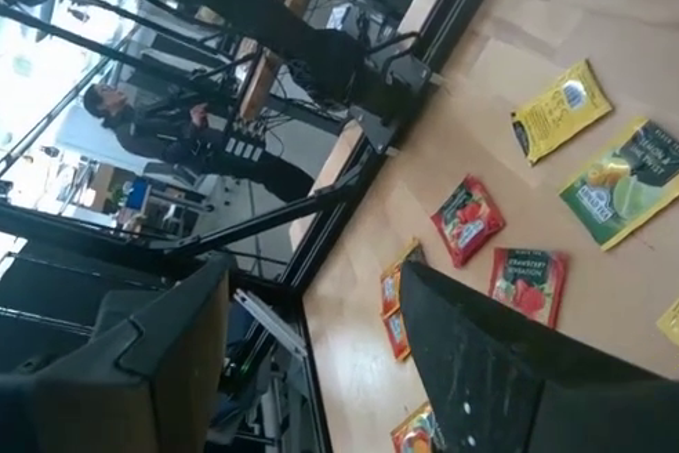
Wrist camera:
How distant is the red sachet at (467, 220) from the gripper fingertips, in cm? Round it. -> roughly 37cm
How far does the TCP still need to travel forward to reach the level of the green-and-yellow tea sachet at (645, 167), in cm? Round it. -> roughly 19cm
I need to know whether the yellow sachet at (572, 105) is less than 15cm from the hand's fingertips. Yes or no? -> no
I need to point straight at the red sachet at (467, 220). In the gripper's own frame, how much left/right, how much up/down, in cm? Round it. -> right: 17cm / down: 11cm
